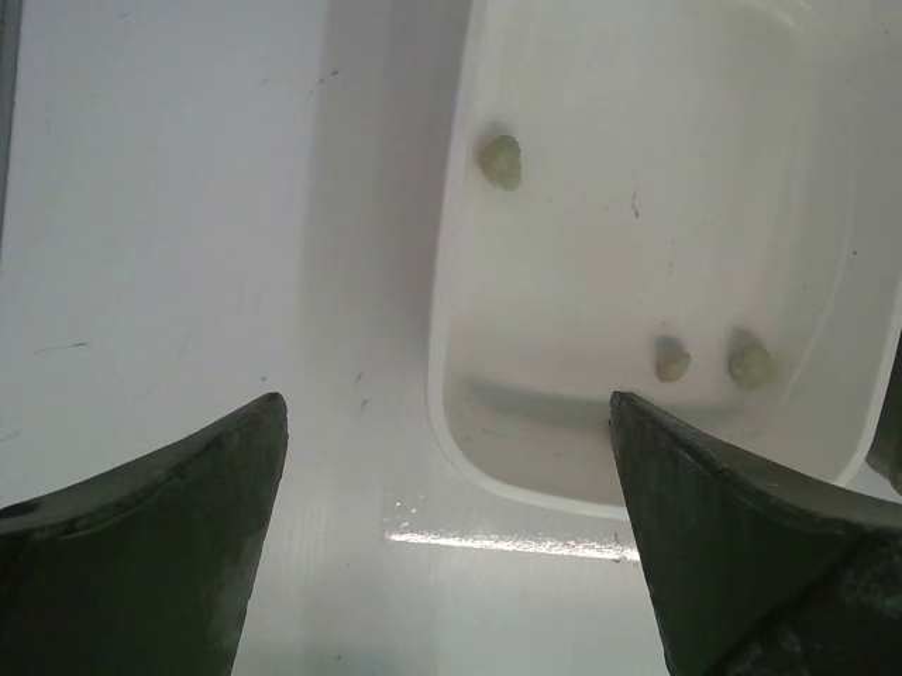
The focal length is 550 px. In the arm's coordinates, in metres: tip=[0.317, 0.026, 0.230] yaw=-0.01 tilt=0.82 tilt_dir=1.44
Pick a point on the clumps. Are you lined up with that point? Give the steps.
Clumps: pixel (501, 158)
Going straight down, the gripper lands at: (411, 346)
Error right in the picture ≈ 0.056 m
Error up in the picture ≈ 0.118 m
Picture right, in the arm's axes = (cos(yaw), sin(yaw)) = (cos(-0.01), sin(-0.01)) = (1.000, -0.010)
Picture up, in the arm's axes = (-sin(yaw), cos(yaw)) = (0.010, 1.000)
Move = error right × picture right + error up × picture up = 0.056 × (1.000, -0.010) + 0.118 × (0.010, 1.000) = (0.057, 0.117) m
Goal = tip + move = (0.317, 0.026) + (0.057, 0.117) = (0.374, 0.143) m
Distance to move = √(0.057² + 0.117²) = 0.130 m
Lined up (within 0.02 m)? 0.130 ≥ 0.02, so no
